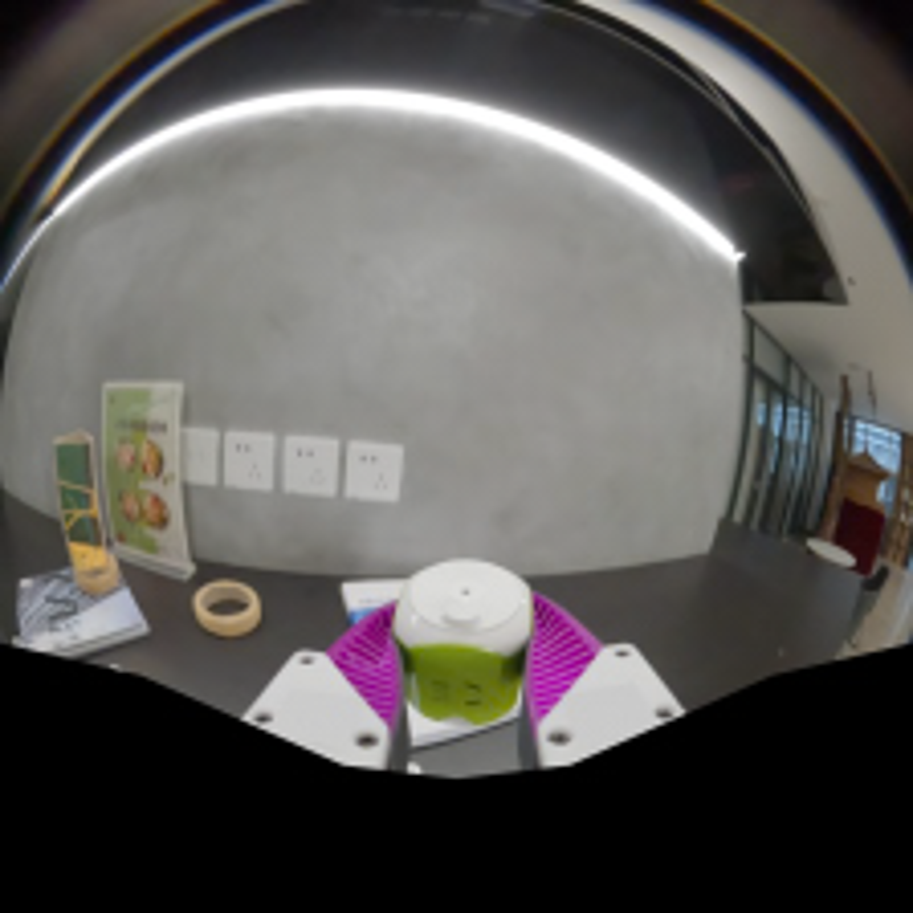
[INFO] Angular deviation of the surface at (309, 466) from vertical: 1°
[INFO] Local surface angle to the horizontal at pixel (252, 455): 90°
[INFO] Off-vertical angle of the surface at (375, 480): 2°
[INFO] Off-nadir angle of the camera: 81°
